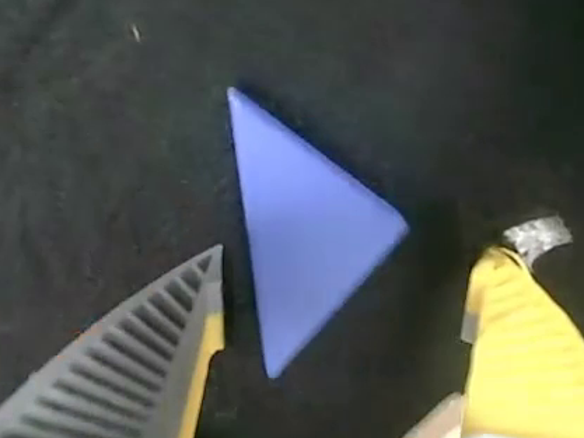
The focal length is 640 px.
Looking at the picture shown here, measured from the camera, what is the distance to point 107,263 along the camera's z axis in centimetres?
14.3

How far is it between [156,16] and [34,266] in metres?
0.062

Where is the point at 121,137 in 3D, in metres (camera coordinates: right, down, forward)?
(-0.036, -0.017, 0.133)

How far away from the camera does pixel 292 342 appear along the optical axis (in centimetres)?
14.8

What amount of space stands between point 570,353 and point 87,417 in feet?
0.236

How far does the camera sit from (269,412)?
0.539 feet

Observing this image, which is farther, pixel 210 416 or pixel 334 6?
pixel 210 416

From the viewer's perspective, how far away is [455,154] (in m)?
0.145

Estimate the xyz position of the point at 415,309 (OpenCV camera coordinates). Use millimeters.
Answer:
(30, 22, 158)

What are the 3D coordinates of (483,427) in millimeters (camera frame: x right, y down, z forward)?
(25, 27, 86)

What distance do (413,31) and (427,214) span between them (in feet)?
0.138

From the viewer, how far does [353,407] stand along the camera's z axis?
16.7 cm

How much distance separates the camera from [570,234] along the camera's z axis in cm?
15.5

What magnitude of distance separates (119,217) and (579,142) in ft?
0.343

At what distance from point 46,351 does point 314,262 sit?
0.217 ft

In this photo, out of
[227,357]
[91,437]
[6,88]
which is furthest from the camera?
[227,357]

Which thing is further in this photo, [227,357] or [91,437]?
[227,357]

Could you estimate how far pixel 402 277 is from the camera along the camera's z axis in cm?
15.4

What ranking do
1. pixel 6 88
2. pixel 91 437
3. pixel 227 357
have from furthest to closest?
pixel 227 357
pixel 6 88
pixel 91 437

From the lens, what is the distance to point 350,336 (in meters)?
0.159

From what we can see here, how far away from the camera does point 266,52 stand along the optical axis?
13.1cm

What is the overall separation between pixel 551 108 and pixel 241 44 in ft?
0.230

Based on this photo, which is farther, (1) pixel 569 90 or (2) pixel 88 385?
(1) pixel 569 90
